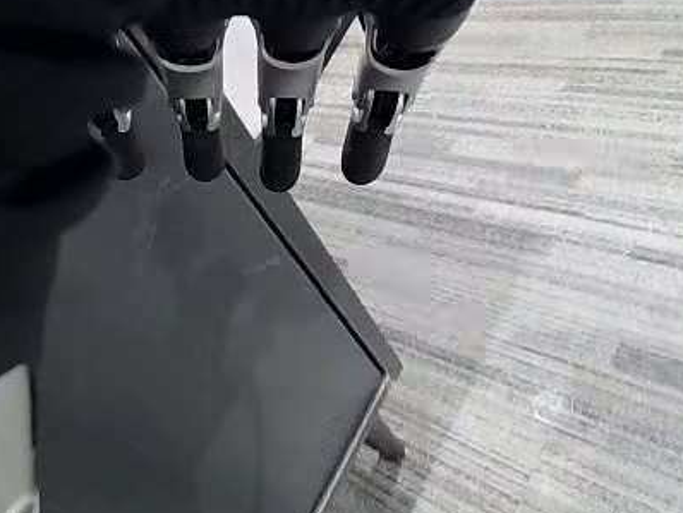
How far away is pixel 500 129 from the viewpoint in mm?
828

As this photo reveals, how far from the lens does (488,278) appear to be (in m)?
0.70

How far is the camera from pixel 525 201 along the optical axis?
0.75 meters

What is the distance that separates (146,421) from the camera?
0.724 feet

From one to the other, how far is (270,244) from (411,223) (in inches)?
20.89

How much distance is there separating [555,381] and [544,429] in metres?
0.05

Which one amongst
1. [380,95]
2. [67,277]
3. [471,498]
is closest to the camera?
[380,95]

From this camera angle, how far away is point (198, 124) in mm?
143

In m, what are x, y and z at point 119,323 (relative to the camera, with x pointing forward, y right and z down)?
(0.197, -0.086, 0.026)

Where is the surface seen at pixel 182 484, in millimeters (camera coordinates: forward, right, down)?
(249, -77, 113)

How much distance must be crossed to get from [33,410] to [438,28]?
97mm

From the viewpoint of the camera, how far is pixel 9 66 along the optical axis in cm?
4.7

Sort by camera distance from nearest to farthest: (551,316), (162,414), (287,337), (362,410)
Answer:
(162,414) → (287,337) → (362,410) → (551,316)

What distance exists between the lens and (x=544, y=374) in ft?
2.00

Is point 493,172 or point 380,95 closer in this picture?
point 380,95

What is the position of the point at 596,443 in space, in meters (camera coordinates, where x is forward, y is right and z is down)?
(0.561, 0.240, 0.182)

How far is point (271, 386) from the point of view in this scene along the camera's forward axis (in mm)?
295

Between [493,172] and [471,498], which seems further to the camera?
[493,172]

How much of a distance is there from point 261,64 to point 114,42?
0.08m

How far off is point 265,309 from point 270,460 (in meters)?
0.10

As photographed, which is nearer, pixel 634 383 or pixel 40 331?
pixel 40 331

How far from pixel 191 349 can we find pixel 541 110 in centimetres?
71.8

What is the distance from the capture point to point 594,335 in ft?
2.04
